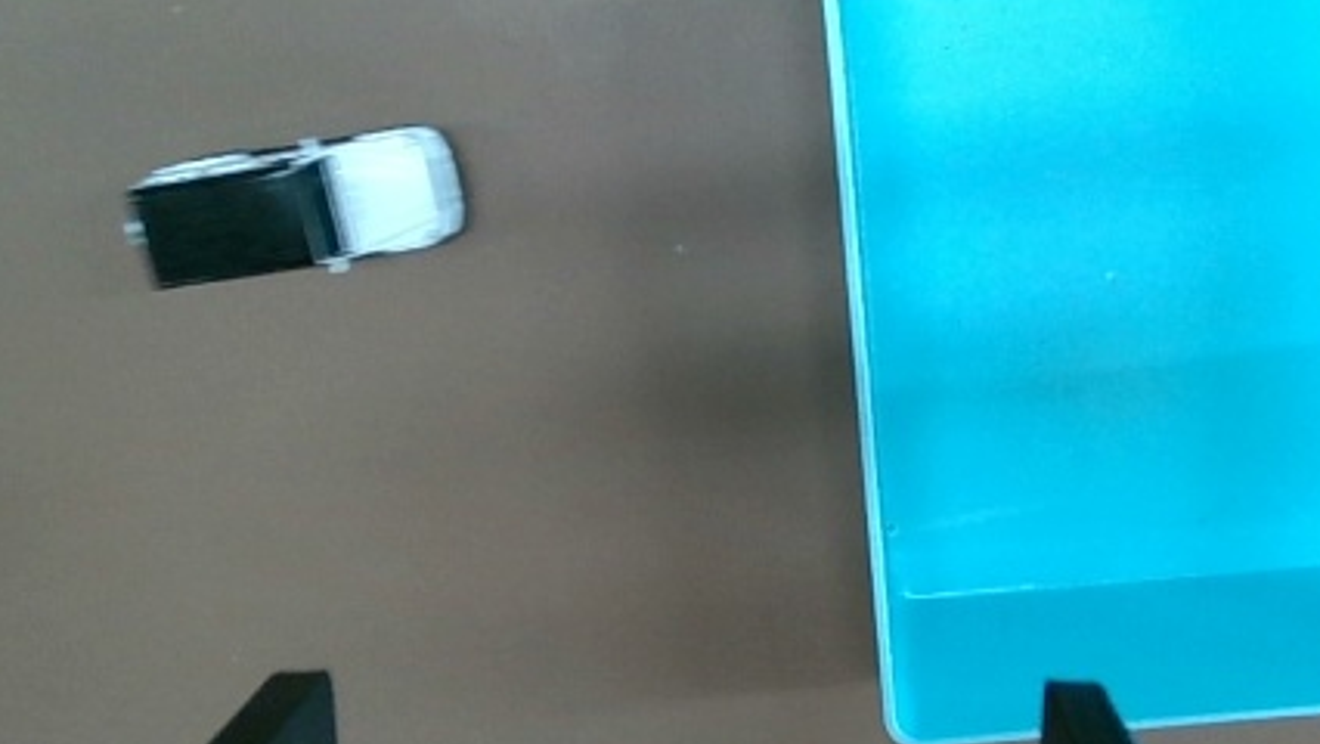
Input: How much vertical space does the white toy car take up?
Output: 66 millimetres
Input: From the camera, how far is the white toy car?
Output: 493 millimetres
